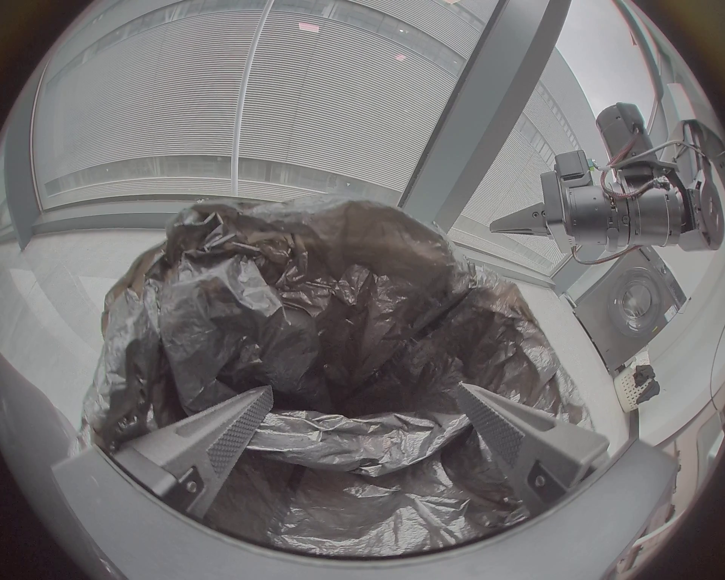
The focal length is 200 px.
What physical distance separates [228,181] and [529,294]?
51.54 inches

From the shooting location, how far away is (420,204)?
459 mm

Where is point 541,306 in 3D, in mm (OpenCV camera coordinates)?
(930, 79, 795)

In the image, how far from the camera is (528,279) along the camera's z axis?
907mm

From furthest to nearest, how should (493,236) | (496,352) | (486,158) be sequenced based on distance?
1. (493,236)
2. (486,158)
3. (496,352)

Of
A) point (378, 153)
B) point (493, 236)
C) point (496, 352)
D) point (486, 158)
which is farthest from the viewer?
point (493, 236)

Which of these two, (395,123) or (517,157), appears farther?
(517,157)

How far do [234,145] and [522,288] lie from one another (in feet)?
4.174

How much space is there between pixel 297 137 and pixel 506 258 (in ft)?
3.338

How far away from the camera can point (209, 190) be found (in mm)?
390

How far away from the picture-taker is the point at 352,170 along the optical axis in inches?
17.85

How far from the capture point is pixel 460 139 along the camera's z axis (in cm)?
32.7

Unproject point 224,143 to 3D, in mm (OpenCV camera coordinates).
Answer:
(-323, -343, 324)

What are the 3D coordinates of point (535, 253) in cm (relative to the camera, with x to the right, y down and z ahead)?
(98.3, -21.5, 87.5)

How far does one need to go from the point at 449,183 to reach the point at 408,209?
0.154m

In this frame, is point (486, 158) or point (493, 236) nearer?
point (486, 158)

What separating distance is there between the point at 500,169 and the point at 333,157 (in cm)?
55.1

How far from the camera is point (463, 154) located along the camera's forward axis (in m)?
0.324

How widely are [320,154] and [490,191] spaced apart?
579 millimetres

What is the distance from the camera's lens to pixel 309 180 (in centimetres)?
44.9

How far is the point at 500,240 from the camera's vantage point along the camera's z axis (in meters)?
0.754

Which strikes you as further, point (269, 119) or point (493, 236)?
point (493, 236)

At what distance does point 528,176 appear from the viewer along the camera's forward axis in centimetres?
52.7
